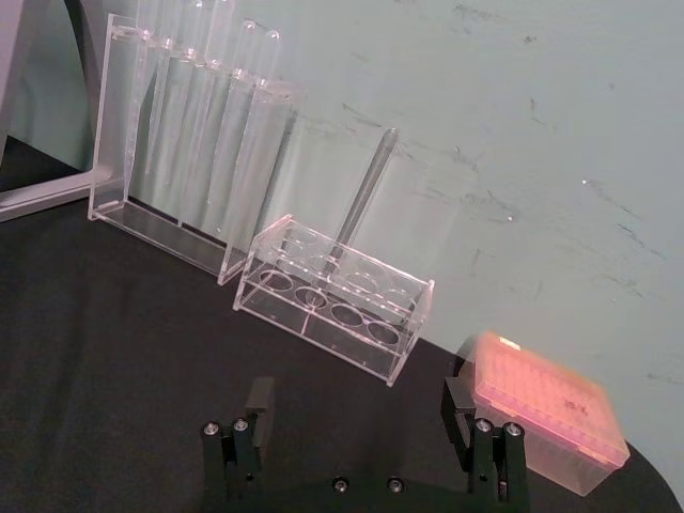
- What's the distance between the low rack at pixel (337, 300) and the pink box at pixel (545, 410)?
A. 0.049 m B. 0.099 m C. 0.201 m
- C. 0.201 m
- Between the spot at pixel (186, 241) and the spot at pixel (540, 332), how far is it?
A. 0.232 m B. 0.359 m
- B. 0.359 m
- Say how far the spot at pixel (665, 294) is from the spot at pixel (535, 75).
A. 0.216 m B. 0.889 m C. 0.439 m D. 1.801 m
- A. 0.216 m
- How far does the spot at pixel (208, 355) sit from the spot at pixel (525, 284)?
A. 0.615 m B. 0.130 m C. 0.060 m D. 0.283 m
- D. 0.283 m
